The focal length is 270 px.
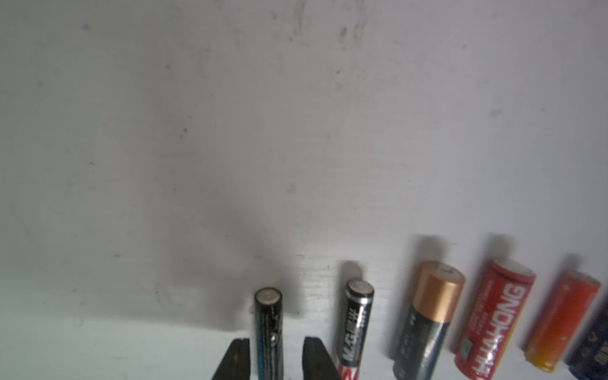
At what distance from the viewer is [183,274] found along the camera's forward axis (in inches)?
3.49

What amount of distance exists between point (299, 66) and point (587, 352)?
0.576 feet

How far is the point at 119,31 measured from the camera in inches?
2.68

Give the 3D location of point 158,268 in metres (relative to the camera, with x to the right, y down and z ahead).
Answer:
(-0.049, 0.025, 0.086)

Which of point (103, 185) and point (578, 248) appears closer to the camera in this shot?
point (103, 185)

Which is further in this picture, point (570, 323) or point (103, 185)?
point (570, 323)

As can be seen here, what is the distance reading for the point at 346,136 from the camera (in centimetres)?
8.8

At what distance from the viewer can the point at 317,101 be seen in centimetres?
8.3

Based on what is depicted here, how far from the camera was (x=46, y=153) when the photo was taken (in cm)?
7.1

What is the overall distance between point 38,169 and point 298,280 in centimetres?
8.7

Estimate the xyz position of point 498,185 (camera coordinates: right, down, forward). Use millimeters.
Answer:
(69, -1, 104)

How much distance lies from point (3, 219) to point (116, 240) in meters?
0.032

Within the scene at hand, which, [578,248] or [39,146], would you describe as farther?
[578,248]

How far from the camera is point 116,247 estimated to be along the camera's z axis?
0.082 metres

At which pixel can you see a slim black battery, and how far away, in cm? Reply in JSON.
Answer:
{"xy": [268, 335], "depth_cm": 9.1}

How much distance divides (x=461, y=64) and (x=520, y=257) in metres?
0.077

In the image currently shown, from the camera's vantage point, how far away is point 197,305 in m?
0.093

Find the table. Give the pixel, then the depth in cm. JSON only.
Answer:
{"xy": [105, 169], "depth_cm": 7.5}

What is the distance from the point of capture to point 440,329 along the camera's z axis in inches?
3.96
